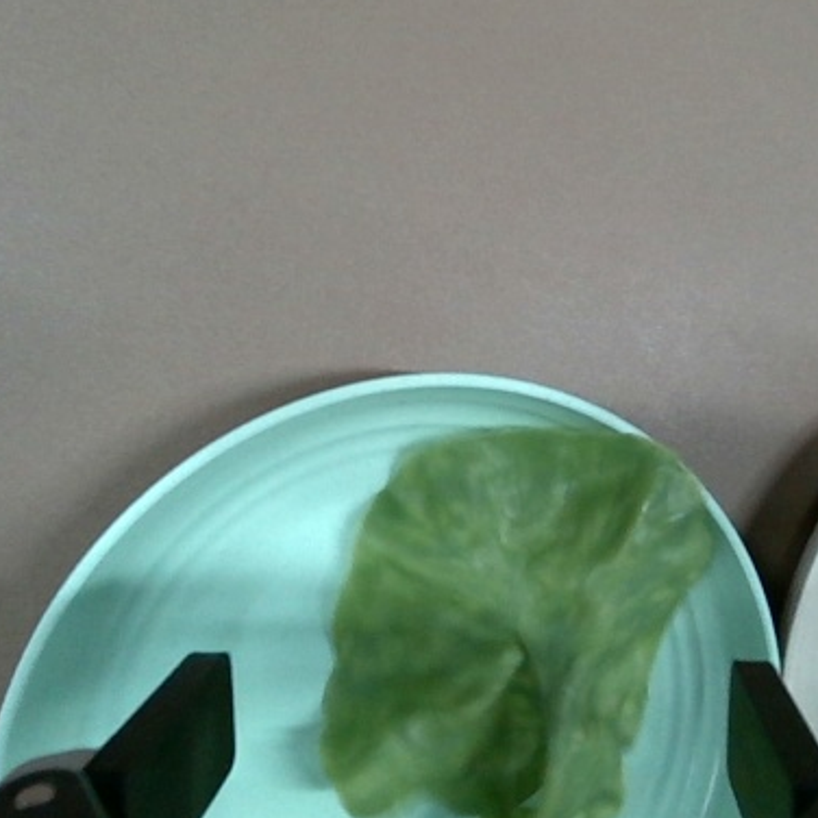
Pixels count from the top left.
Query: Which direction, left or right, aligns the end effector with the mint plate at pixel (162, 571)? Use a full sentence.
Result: In this image, the mint plate sits on the gripper's left.
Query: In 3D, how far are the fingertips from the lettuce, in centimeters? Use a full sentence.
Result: The straight-line distance between the gripper tips and the lettuce is 4.8 centimetres.
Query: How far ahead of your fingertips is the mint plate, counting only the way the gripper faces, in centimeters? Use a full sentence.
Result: Ignoring sideways offset, the mint plate is ahead of the fingertips along the gripper's pointing direction by 2.4 centimetres.
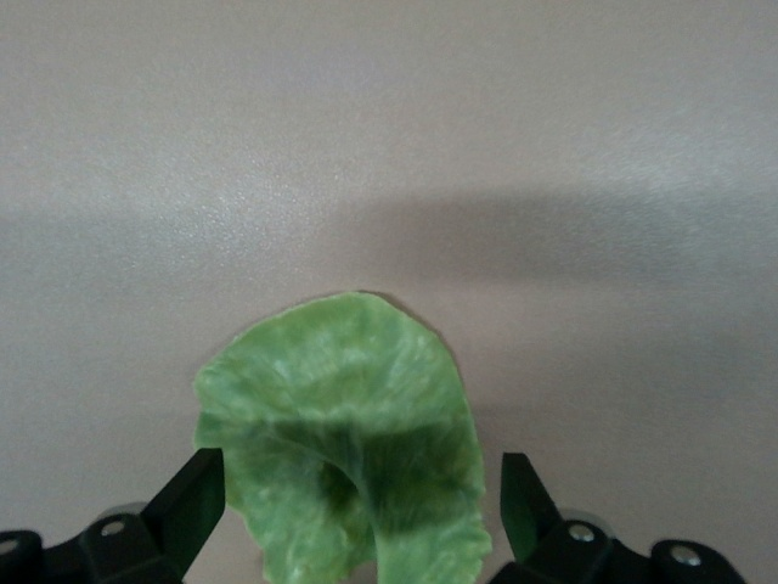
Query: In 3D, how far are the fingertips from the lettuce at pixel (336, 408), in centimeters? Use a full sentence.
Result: The straight-line distance between the gripper tips and the lettuce at pixel (336, 408) is 2.5 centimetres.
